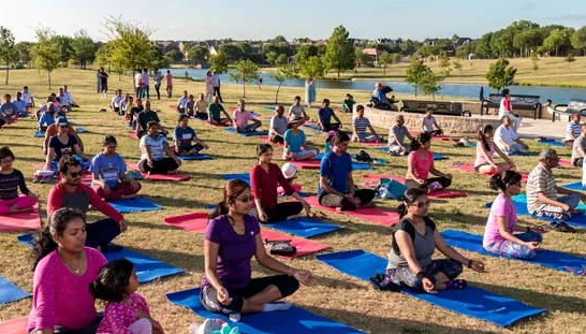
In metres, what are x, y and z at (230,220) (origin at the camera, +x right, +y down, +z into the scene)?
(-0.56, 0.48, 5.48)

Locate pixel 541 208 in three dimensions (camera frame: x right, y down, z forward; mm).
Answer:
(3805, 642, 9534)

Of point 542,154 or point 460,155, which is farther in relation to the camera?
point 460,155

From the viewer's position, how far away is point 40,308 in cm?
409

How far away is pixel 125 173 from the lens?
10.4 meters

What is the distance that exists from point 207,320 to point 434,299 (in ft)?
7.71

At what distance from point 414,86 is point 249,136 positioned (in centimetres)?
1636

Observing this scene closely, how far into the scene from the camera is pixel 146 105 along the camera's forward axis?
1607cm

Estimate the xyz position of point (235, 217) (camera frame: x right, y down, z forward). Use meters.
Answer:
(-0.52, 0.46, 5.54)

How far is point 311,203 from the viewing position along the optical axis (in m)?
10.5

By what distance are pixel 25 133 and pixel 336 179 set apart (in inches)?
497

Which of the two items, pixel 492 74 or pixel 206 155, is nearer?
pixel 206 155

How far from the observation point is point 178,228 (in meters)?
8.80

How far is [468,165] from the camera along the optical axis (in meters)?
14.3

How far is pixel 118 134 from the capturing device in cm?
1879

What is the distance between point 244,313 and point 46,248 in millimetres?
1874

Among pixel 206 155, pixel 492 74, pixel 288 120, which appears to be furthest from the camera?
pixel 492 74

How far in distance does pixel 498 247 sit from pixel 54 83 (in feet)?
142

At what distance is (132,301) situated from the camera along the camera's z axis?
14.8 feet

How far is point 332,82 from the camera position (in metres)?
70.6

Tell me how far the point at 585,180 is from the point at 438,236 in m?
6.63

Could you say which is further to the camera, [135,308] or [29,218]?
[29,218]

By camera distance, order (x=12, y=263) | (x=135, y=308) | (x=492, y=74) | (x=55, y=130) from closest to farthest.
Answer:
(x=135, y=308) → (x=12, y=263) → (x=55, y=130) → (x=492, y=74)
